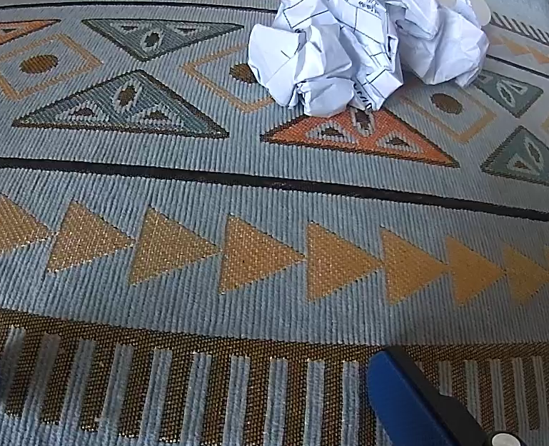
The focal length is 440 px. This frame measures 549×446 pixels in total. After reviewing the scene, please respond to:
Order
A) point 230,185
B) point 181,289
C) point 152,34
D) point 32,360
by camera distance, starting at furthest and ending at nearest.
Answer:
point 152,34
point 230,185
point 181,289
point 32,360

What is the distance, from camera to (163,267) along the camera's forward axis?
0.127m

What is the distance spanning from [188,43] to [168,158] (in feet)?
0.263

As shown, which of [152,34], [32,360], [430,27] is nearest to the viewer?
[32,360]

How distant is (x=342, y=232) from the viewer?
0.482 ft

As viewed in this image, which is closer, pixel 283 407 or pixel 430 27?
pixel 283 407

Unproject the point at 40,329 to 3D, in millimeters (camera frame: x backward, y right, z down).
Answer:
(-108, -64, 30)

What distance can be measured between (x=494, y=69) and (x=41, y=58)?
0.858 feet

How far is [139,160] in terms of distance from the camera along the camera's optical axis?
0.150 meters

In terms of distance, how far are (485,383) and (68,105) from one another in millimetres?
186

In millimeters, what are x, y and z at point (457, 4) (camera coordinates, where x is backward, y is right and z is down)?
(-196, 102, -111)

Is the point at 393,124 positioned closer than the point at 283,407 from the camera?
No

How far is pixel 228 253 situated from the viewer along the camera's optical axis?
0.134m

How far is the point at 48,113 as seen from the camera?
0.157 metres

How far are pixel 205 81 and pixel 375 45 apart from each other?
0.243ft

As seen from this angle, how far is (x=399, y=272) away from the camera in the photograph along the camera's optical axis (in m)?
0.142

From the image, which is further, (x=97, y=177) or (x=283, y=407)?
(x=97, y=177)

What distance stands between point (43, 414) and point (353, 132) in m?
0.152

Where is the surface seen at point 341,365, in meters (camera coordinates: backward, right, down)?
(-0.120, 0.020, 0.040)

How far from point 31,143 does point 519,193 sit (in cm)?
20.7

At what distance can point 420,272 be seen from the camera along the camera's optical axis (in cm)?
14.4

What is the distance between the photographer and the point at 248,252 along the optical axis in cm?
13.6

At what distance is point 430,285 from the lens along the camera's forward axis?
141 millimetres
